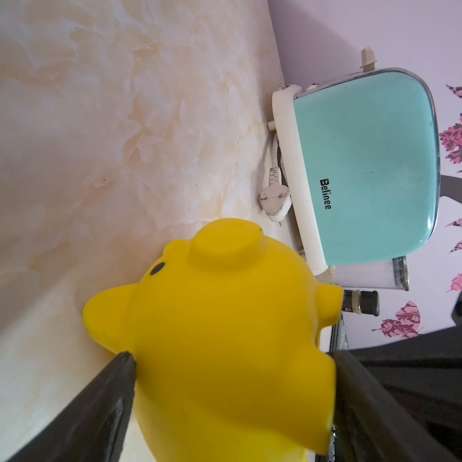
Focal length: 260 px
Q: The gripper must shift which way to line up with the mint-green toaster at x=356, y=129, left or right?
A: right
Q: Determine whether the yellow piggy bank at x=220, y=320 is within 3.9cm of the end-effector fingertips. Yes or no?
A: yes
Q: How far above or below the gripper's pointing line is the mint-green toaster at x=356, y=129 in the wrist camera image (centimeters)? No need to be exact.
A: 4cm up
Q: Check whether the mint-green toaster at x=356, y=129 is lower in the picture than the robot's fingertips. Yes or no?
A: no
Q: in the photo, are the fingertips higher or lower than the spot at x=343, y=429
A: higher
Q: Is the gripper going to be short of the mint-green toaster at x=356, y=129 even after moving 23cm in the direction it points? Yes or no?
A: yes
